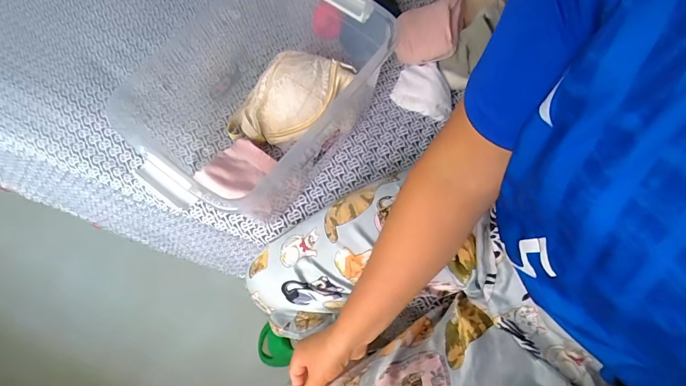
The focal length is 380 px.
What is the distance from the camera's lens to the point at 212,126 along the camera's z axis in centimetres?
64.1

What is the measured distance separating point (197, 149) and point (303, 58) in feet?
0.752

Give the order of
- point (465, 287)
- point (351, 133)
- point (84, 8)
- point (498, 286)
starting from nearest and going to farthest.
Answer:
point (498, 286) < point (465, 287) < point (351, 133) < point (84, 8)

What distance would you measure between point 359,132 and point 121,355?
843 mm

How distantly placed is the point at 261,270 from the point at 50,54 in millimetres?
584

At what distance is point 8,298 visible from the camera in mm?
1005

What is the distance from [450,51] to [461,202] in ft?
1.180

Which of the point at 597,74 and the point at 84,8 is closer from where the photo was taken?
the point at 597,74

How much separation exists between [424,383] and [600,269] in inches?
9.78

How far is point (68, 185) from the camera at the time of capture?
724 mm

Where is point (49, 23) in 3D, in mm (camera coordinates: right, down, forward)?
(-557, -320, 724)

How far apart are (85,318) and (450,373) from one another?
965mm

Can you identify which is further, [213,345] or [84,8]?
[213,345]

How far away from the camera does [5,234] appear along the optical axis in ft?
3.315

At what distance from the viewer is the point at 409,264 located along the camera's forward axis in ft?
1.241

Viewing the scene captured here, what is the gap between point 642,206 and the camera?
0.216 m

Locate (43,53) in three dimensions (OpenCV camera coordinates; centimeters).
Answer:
(-54.5, -25.4, 69.6)

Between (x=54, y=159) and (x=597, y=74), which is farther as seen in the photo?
(x=54, y=159)

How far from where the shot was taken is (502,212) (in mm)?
368

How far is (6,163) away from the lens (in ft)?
2.461

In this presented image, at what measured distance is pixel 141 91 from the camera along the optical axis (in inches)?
25.63

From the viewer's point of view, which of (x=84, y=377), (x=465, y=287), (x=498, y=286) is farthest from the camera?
(x=84, y=377)

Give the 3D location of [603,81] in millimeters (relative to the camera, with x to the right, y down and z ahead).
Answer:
(138, -59, 202)
